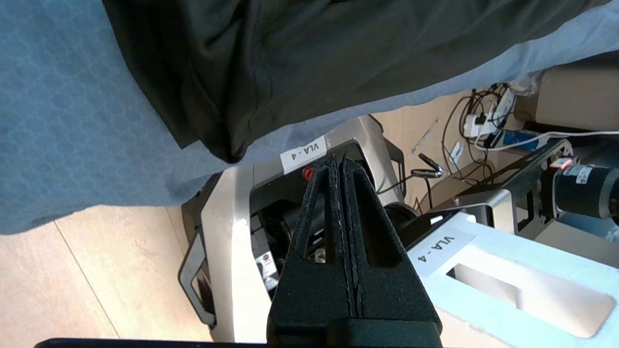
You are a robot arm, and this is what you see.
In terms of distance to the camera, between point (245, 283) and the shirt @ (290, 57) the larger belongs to point (245, 283).
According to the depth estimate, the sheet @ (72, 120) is 5.4 inches from the camera.
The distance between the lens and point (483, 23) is 9.1 inches.
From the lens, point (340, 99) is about 7.1 inches away.
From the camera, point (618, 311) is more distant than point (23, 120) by 5.5 inches.
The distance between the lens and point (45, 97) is 5.0 inches.
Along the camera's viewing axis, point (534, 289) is 13.4 inches out.
